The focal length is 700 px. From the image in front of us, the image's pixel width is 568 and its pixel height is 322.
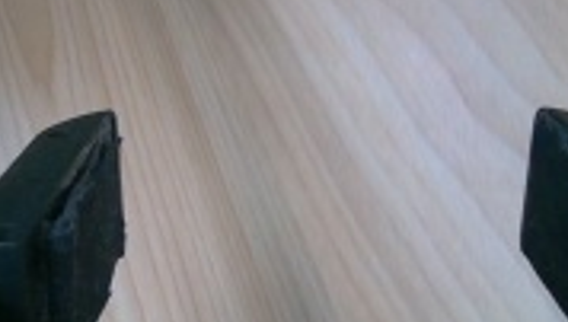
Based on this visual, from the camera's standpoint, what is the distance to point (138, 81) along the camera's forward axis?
199mm

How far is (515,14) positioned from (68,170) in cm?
16.0

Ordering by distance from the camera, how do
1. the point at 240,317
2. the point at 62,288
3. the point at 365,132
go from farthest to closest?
the point at 365,132 > the point at 240,317 > the point at 62,288

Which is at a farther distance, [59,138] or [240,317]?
[240,317]

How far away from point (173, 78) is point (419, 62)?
7.1 centimetres

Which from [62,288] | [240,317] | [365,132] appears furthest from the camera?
[365,132]

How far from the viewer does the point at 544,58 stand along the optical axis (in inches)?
7.71

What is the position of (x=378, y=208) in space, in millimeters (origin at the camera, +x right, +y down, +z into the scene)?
(24, 12, 178)

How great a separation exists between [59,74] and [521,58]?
134mm

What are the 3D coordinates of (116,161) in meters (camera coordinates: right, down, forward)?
(-0.023, 0.000, 0.097)

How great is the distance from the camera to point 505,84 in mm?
193

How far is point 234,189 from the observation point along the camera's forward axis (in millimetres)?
182

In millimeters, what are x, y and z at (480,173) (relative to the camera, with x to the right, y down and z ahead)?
(50, 3, 181)

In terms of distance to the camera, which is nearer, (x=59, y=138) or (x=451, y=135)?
(x=59, y=138)

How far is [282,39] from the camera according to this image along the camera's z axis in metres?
0.203

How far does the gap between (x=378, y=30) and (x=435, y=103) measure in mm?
29

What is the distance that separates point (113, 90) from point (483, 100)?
10.4cm

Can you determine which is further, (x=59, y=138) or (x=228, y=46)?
(x=228, y=46)

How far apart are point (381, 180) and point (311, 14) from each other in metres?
0.058

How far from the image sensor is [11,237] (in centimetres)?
6.6

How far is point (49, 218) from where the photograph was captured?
72 millimetres

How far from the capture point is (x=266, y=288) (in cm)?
17.0

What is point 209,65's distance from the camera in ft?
0.658
